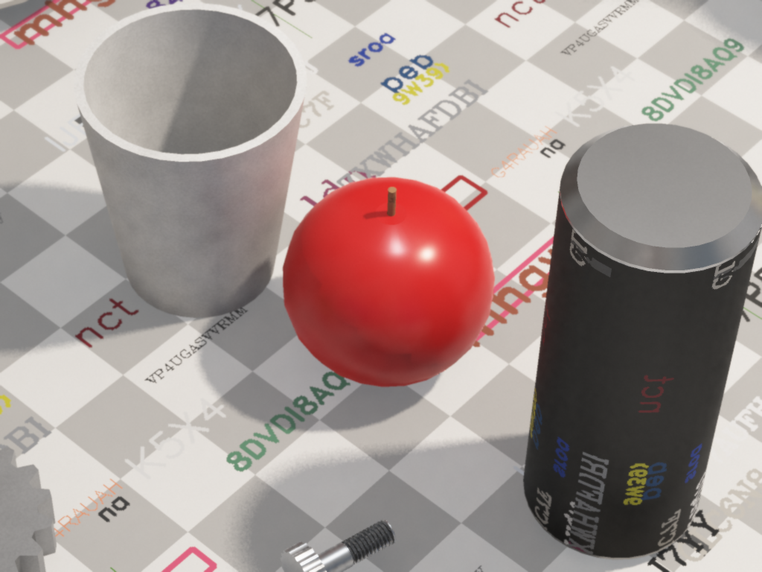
the can at 638,335–the cup at 193,103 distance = 7.9 inches
the bolt at 339,552–point 217,171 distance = 4.6 inches
point 435,178–point 193,89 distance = 3.8 inches
point 6,453–point 392,325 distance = 4.8 inches
point 290,140–point 390,221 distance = 1.6 inches
